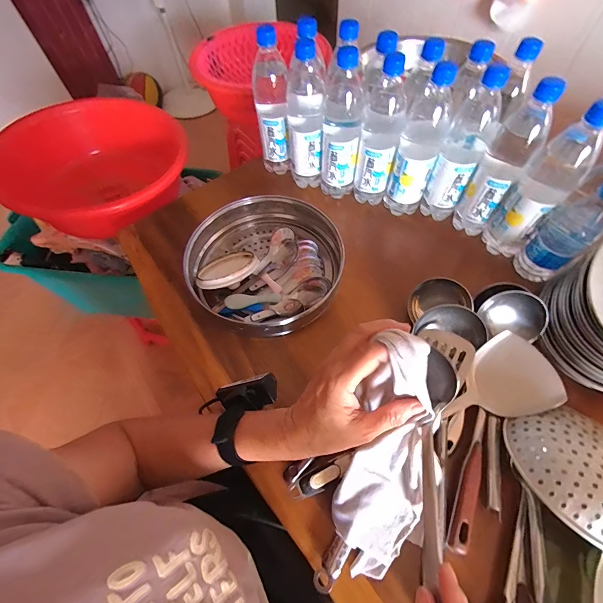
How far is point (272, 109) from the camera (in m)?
0.539
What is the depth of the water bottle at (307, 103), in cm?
55.5
